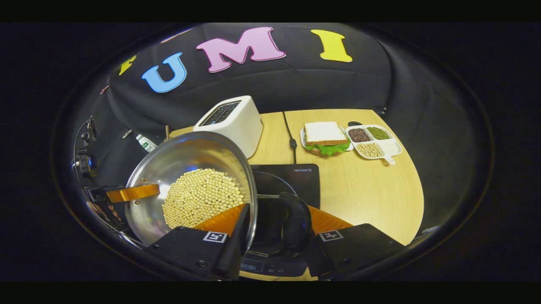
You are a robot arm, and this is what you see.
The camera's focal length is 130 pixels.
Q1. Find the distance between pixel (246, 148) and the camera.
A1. Looks like 30.9 cm.

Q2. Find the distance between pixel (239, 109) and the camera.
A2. Looks like 26.7 cm.

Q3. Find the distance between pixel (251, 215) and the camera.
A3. Looks like 10.4 cm.

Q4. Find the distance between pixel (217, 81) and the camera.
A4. Looks like 40.3 cm.

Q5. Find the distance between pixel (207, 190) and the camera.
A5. Looks like 18.6 cm.

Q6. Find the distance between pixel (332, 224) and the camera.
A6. Looks like 8.4 cm.

